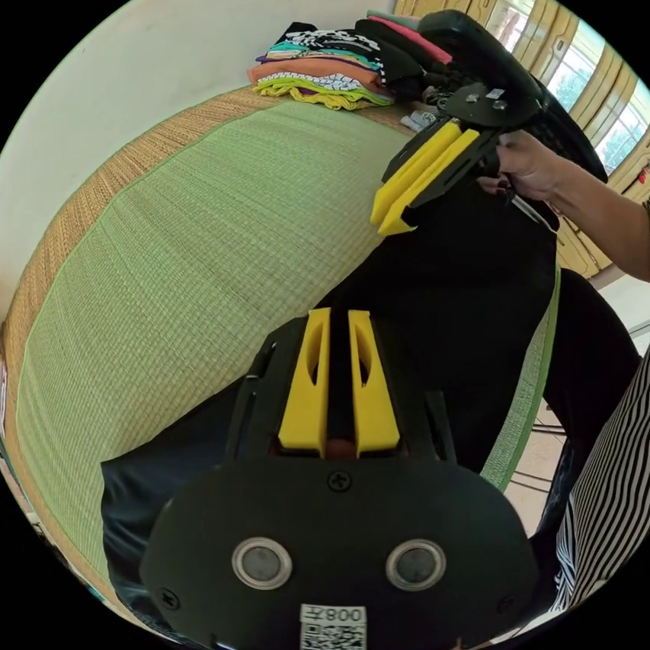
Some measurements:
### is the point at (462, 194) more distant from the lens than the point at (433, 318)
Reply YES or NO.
YES

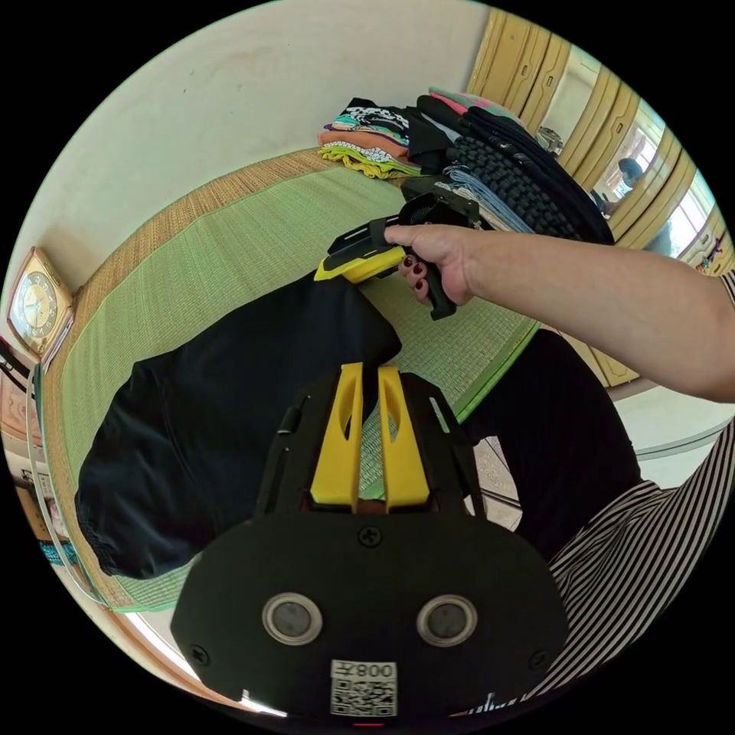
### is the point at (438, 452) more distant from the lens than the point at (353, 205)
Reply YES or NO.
NO

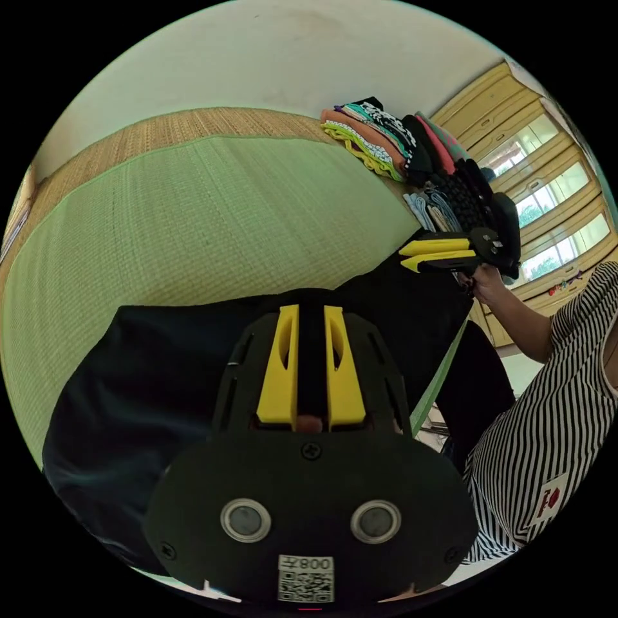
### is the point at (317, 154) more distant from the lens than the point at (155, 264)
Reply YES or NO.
YES

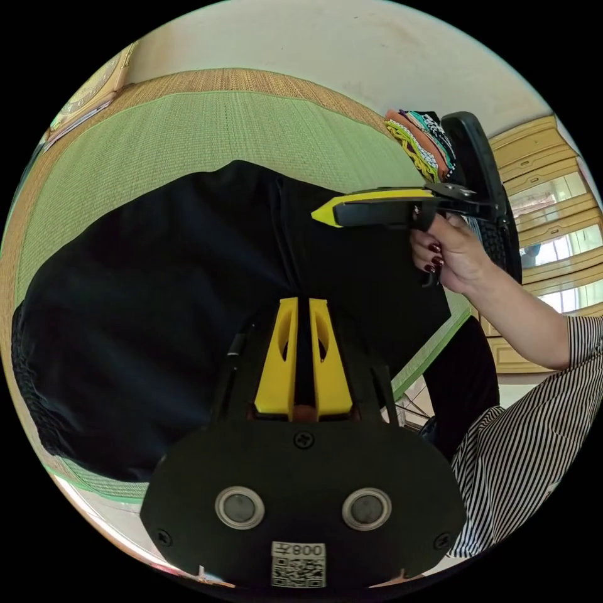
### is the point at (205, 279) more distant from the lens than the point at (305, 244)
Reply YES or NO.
NO

